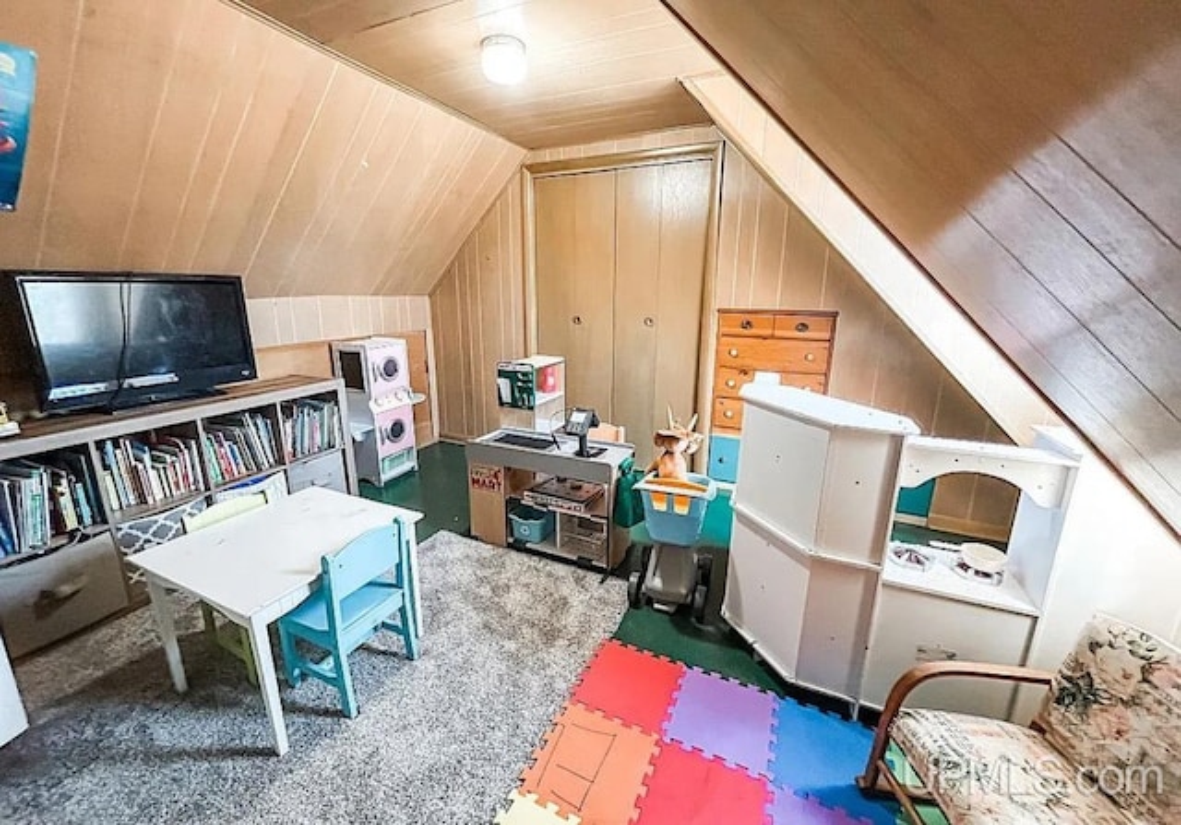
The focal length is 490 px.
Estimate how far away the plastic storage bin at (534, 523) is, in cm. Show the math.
Endpoints: (508, 522), (554, 522)
Physical span ≈ 27.8 cm
Span in pixels = 554 - 508 = 46 px
Distance = focal length × physical span / span in pixels = 490 × 27.8 / 46 = 296.1 cm
